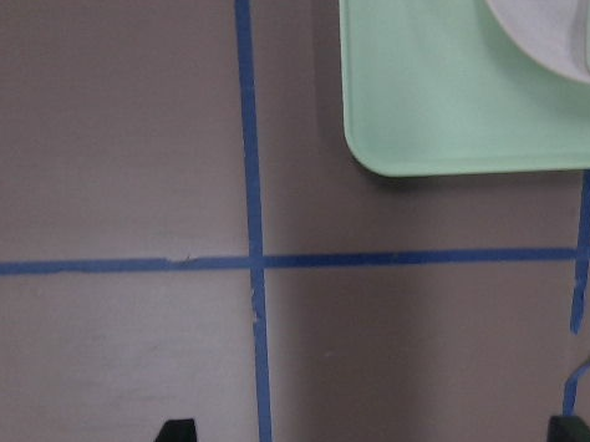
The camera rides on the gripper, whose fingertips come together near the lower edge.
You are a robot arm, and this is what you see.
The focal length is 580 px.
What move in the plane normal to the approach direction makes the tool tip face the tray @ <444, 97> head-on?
Right by 2.4 inches, then up by 4.7 inches.
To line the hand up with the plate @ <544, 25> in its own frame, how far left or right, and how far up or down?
Right by 5.0 inches, then up by 6.6 inches.
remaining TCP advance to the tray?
10.7 inches.
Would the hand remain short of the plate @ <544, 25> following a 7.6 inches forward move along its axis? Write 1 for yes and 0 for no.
1
